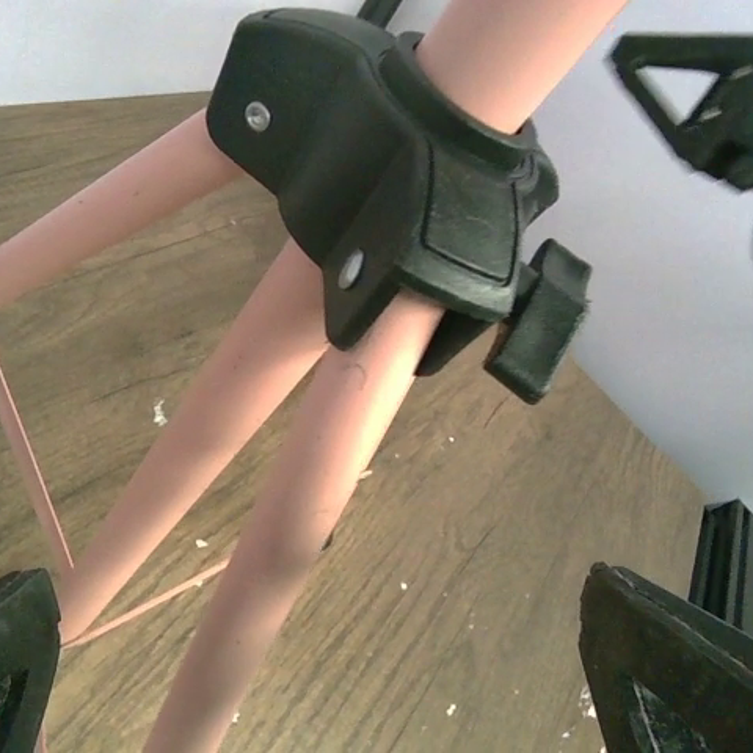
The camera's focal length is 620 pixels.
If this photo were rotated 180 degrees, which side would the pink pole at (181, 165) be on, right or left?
right
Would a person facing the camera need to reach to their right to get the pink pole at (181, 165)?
yes
